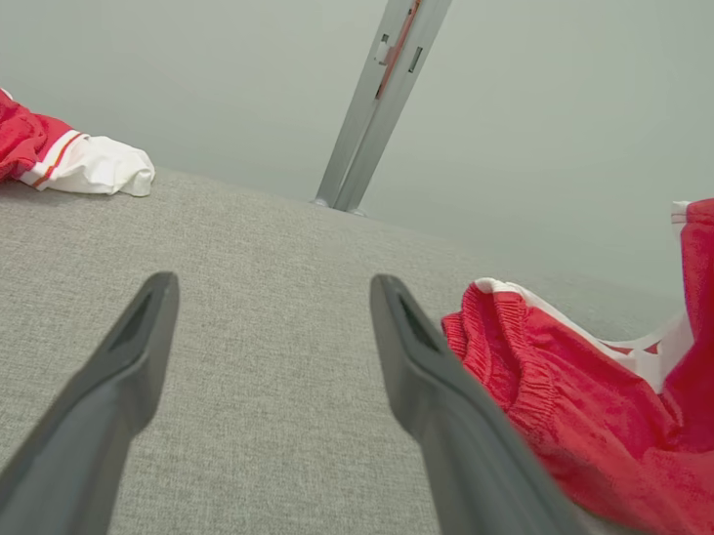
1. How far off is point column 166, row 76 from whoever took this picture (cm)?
63.8 cm
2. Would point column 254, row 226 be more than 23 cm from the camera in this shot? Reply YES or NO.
YES
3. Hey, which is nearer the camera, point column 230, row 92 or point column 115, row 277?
point column 115, row 277
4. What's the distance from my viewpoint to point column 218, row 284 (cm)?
30.0 cm
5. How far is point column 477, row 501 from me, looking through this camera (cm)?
6.8 cm
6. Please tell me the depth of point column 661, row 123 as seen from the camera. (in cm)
81.5 cm
